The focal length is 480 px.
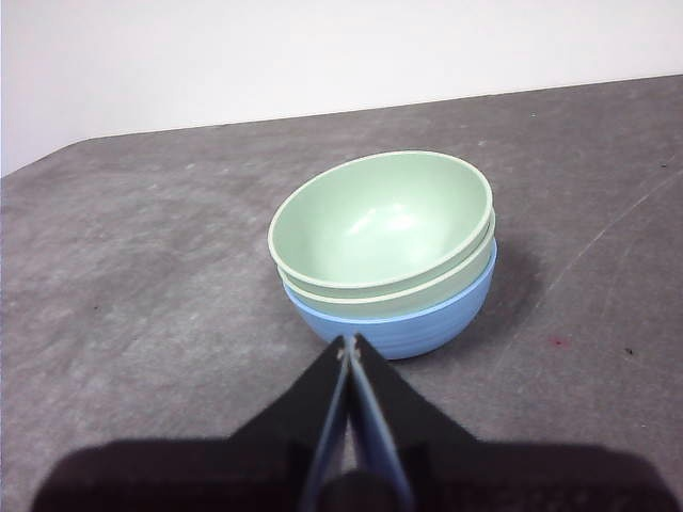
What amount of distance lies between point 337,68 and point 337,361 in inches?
28.61

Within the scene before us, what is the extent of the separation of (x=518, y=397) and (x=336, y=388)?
0.632ft

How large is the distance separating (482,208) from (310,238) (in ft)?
0.412

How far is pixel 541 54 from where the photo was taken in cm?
66.8

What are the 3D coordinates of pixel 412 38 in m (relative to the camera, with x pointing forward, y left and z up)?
(0.706, -0.091, 0.315)

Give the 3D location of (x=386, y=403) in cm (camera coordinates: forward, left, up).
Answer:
(9.2, -0.7, -2.8)

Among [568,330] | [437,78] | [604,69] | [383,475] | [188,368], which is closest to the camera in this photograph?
[383,475]

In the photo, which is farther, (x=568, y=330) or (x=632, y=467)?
(x=568, y=330)

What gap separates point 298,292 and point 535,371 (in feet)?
0.462

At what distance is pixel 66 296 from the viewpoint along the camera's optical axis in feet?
1.479

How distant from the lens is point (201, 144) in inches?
31.72

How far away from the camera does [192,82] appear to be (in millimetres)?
854

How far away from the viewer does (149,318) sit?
393 mm

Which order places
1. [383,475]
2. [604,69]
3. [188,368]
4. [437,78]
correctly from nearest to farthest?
[383,475] → [188,368] → [604,69] → [437,78]

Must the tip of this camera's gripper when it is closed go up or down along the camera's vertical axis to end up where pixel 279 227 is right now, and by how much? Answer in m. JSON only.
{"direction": "up", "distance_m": 0.043}

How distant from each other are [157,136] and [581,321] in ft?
2.742

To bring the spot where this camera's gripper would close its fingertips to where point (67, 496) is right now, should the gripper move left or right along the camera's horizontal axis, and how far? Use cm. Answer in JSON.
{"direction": "left", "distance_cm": 3.1}

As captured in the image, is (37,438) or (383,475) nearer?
(383,475)

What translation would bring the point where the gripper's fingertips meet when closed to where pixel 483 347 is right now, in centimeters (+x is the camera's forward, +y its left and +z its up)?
(16.2, -8.2, -3.1)

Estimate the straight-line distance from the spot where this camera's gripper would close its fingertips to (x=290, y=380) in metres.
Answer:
0.182

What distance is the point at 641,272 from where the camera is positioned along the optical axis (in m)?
0.324

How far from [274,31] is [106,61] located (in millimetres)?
344

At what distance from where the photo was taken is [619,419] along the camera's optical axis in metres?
0.238

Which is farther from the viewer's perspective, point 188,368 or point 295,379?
point 188,368

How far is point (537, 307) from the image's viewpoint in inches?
12.46

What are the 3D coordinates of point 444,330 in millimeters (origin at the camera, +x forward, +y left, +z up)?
(264, -52, -42)

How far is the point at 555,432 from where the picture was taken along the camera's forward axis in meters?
0.239
